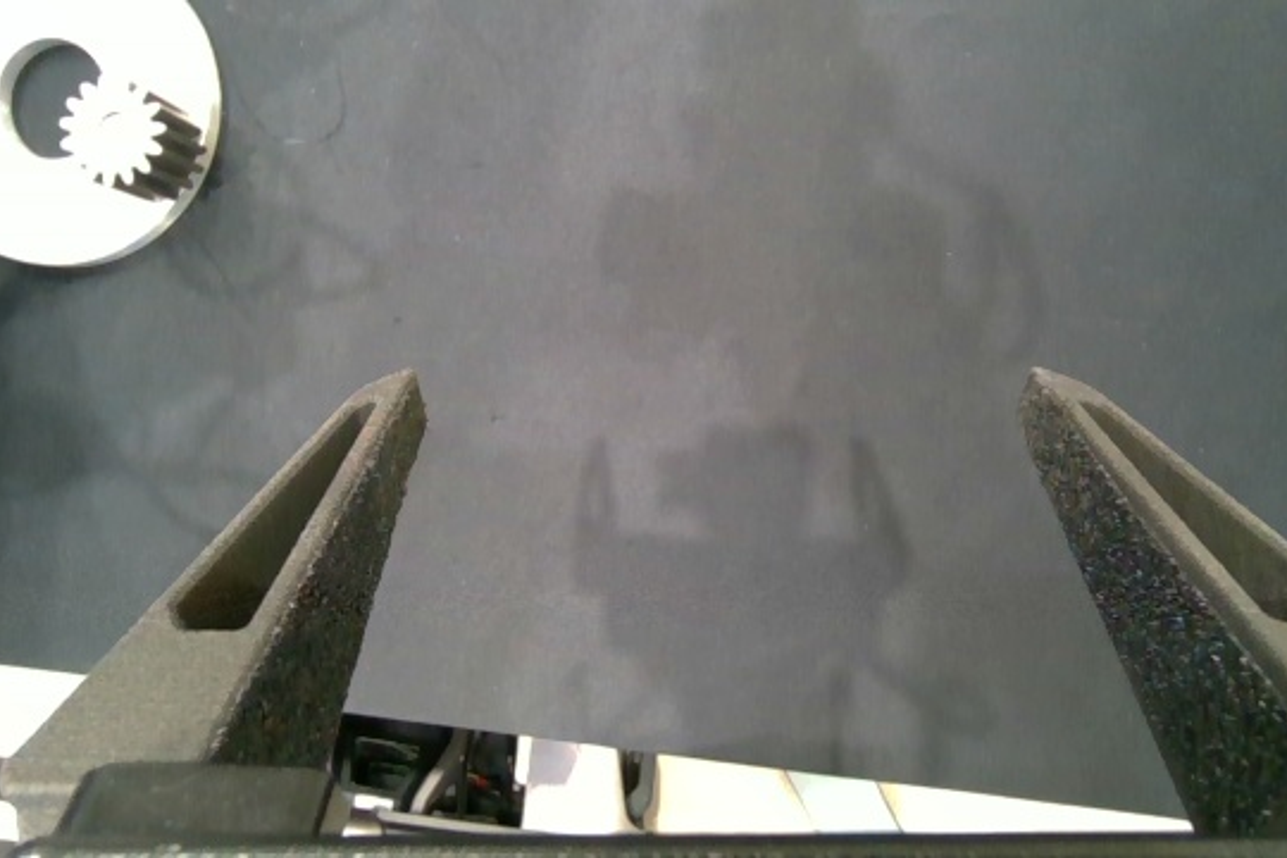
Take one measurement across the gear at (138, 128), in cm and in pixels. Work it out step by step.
True span ≈ 3.8 cm
Edges: (110, 185), (155, 95)
Apparent span = √((155 - 110)² + (185 - 95)²) = 101 px
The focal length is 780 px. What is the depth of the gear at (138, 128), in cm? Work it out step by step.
Depth = focal length × true span / apparent span = 780 × 3.8 / 101 = 29.3 cm
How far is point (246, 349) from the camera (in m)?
0.33
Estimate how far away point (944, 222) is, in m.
0.30
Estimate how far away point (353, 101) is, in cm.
31.9
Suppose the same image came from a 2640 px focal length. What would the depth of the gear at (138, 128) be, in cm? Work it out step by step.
Depth = focal length × true span / apparent span = 2640 × 3.8 / 101 = 99.3 cm
